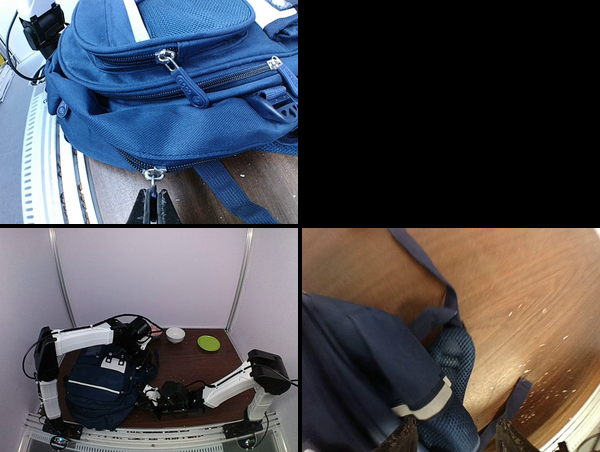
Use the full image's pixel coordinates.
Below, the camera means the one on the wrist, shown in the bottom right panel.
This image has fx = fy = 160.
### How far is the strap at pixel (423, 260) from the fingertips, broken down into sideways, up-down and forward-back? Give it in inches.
1.8 in left, 4.4 in up and 6.2 in forward from the fingertips.

